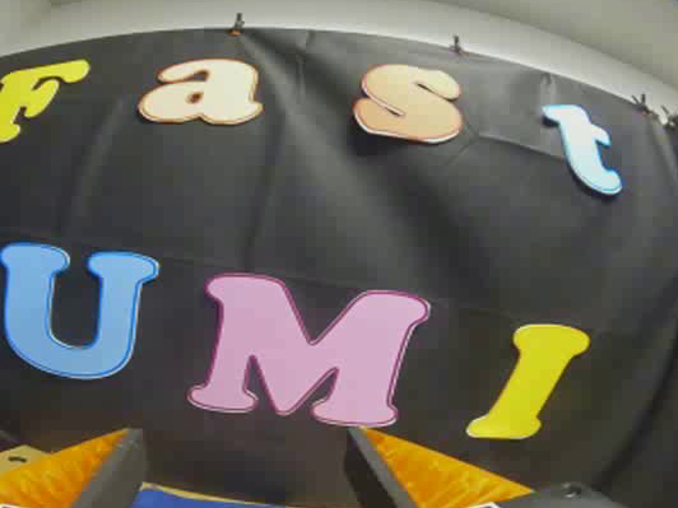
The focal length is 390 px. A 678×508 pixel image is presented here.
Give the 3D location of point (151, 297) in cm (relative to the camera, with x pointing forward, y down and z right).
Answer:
(58.6, 7.7, -31.0)

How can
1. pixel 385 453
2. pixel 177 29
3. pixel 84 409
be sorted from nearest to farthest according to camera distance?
pixel 385 453
pixel 84 409
pixel 177 29

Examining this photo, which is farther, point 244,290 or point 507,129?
point 507,129

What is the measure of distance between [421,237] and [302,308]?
24.7 cm

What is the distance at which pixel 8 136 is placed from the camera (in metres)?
0.55

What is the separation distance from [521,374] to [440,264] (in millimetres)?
309

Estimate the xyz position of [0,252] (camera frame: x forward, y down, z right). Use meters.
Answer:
(0.548, -0.035, -0.663)

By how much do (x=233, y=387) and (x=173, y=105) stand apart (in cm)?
61.2

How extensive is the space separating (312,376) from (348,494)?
0.31m

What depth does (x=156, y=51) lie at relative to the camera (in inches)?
25.94

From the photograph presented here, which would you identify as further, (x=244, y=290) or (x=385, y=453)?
(x=244, y=290)

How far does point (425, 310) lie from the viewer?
0.65 metres

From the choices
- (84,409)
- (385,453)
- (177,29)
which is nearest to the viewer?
(385,453)

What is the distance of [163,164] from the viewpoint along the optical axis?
614 mm

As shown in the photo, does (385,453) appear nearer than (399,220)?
Yes

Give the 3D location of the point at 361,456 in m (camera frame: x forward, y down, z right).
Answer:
(0.116, 0.077, 0.012)

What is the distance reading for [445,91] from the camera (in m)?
0.69

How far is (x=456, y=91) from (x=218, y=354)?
0.75m

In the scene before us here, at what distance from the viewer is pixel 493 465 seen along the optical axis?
25.74 inches

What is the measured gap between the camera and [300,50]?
683mm

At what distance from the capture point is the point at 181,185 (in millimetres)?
615

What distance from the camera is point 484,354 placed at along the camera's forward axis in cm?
65.7

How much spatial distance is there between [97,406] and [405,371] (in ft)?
1.89
